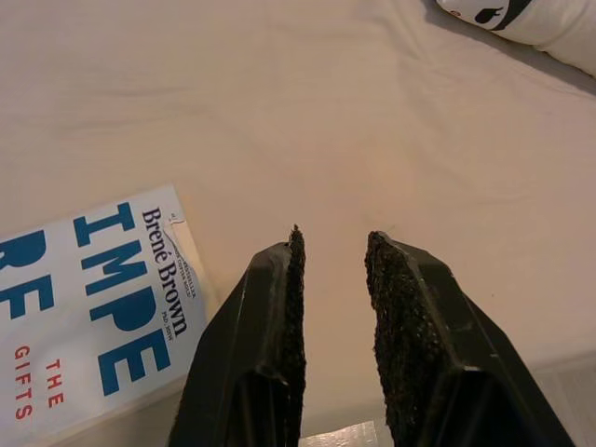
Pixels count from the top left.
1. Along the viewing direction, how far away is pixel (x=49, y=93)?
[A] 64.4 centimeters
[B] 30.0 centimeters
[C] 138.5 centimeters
[B]
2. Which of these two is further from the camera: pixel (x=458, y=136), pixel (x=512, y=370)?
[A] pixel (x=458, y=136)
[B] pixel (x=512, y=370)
[A]
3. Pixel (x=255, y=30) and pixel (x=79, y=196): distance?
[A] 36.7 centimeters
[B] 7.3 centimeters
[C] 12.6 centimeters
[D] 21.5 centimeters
[D]
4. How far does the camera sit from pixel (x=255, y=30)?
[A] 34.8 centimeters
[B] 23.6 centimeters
[A]
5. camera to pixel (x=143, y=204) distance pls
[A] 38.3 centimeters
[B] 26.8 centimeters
[B]
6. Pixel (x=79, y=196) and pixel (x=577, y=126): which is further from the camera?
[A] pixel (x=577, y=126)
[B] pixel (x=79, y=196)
[A]
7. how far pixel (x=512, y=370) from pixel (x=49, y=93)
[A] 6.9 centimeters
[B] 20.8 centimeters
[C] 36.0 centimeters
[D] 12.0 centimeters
[C]
